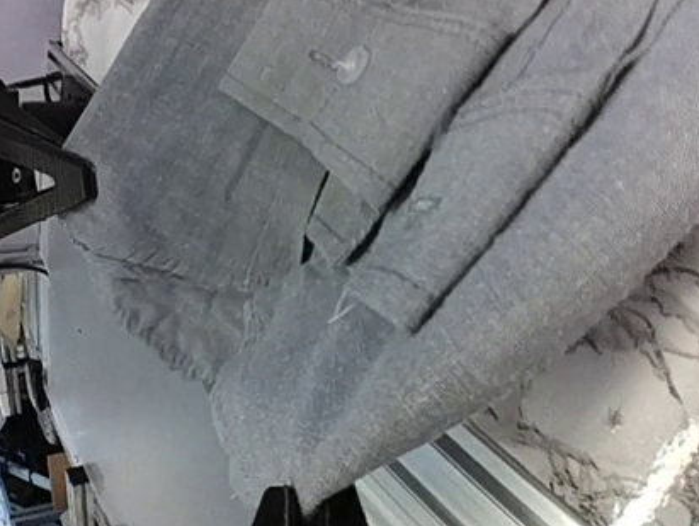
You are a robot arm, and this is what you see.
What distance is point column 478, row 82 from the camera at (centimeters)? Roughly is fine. 16 centimeters.
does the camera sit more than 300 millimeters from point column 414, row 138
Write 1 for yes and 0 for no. 0
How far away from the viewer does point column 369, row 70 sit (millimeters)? 183 millimeters.
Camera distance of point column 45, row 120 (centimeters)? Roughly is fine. 44 centimeters.
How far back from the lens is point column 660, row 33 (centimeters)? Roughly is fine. 11 centimeters.
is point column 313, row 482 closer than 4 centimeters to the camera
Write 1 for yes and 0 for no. 0
